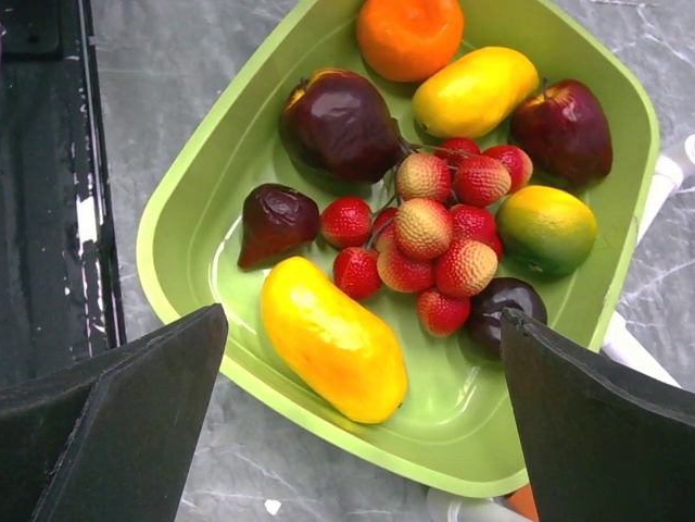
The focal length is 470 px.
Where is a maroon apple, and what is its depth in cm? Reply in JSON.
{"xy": [558, 124], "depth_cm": 36.2}
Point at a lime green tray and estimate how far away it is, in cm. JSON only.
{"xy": [446, 443], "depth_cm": 33.1}
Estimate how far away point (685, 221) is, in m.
0.468
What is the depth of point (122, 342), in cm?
29.8
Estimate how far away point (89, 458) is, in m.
0.081
